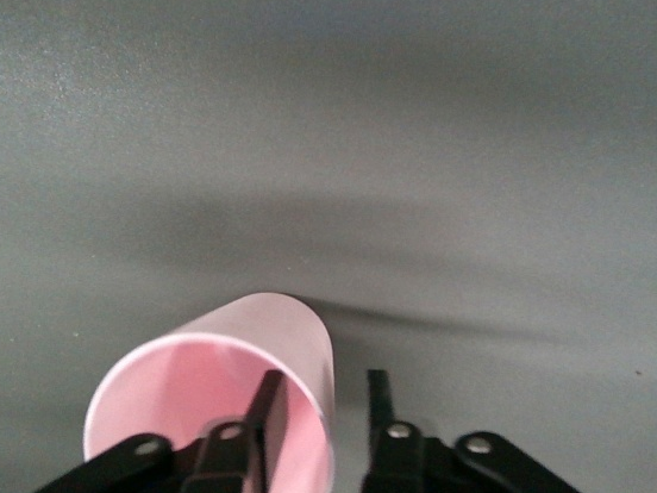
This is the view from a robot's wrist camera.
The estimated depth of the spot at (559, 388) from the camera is 0.206 m.
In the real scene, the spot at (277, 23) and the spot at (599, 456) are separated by 0.243 m, point to point.
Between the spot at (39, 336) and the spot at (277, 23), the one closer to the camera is the spot at (277, 23).
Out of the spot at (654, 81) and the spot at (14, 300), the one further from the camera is the spot at (14, 300).
